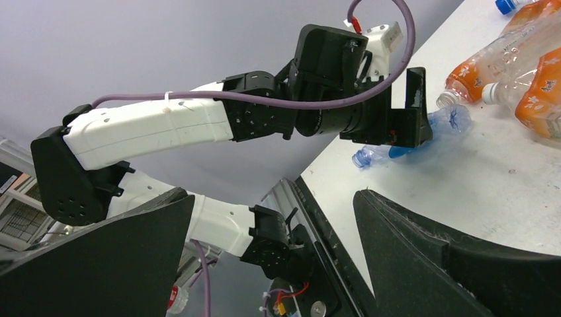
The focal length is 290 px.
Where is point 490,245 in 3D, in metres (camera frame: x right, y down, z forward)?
(0.058, 0.024, 0.077)

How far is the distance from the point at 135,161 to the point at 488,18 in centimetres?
78.4

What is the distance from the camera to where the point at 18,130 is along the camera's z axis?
0.57m

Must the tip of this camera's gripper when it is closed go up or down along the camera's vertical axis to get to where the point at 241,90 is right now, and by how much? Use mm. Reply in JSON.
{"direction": "up", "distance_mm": 90}

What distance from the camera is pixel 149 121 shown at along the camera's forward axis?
31.3cm

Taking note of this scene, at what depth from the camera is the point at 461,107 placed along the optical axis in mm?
418

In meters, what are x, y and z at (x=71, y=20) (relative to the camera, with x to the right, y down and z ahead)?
(-0.378, -0.252, 0.518)

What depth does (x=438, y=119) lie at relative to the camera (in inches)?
16.83

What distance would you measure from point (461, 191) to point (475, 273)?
38.7cm

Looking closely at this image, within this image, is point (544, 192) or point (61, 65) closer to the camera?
point (544, 192)

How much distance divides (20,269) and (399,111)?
38.3cm

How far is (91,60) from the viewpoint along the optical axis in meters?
0.55

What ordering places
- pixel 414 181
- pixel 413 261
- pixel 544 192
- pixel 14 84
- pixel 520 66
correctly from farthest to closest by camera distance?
pixel 14 84
pixel 414 181
pixel 520 66
pixel 544 192
pixel 413 261

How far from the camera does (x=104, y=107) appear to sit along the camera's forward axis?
591mm

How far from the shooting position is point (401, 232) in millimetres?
96

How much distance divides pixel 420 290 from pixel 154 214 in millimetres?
92

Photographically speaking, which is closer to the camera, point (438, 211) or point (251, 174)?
point (438, 211)

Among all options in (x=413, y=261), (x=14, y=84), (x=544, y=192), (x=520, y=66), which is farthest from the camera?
(x=14, y=84)

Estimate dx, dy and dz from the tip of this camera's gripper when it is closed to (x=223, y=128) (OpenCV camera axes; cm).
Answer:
(-5.8, -5.1, 17.0)

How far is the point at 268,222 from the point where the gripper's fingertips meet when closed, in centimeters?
31.0

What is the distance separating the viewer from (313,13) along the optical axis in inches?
23.86

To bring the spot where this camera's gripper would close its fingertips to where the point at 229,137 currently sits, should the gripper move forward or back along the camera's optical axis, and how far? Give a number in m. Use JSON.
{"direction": "forward", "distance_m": 0.176}

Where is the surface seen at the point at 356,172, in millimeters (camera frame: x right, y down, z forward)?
(154, 29, 567)

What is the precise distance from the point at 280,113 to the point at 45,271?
265 mm

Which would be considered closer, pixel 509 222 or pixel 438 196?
pixel 509 222

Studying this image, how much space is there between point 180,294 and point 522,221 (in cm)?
75.3

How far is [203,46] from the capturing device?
585mm
